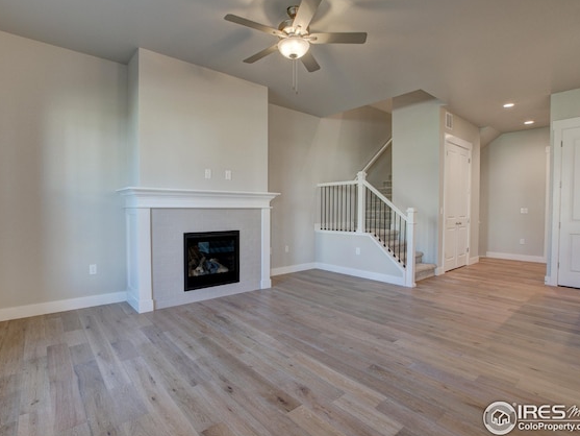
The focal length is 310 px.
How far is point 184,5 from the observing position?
2.55 m

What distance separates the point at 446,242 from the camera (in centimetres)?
550

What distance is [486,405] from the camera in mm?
1823

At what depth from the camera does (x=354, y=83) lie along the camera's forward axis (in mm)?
4178

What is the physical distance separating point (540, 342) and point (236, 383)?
8.51 ft

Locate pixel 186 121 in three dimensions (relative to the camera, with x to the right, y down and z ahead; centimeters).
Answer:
(-124, -115, 361)

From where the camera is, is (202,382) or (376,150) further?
(376,150)

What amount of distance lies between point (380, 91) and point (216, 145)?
8.04ft

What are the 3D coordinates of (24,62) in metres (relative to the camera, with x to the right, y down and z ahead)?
(-2.74, -1.60, 3.04)

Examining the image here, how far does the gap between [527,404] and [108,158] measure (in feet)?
14.2

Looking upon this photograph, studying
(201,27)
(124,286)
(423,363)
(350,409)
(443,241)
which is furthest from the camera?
(443,241)

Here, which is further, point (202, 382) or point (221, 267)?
point (221, 267)

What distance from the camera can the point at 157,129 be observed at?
3384 mm

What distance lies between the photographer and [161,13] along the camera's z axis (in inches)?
104

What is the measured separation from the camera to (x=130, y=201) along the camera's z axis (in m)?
3.41

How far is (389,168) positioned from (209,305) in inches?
219

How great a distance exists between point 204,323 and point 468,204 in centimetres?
553

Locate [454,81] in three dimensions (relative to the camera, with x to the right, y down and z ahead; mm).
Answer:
(2165, -1797, 4142)

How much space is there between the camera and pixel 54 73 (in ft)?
10.5

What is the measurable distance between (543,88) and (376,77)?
2414 millimetres

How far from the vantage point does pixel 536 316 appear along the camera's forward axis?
11.0ft

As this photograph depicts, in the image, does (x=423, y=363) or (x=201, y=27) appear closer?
(x=423, y=363)

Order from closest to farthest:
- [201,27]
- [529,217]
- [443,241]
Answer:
[201,27] < [443,241] < [529,217]
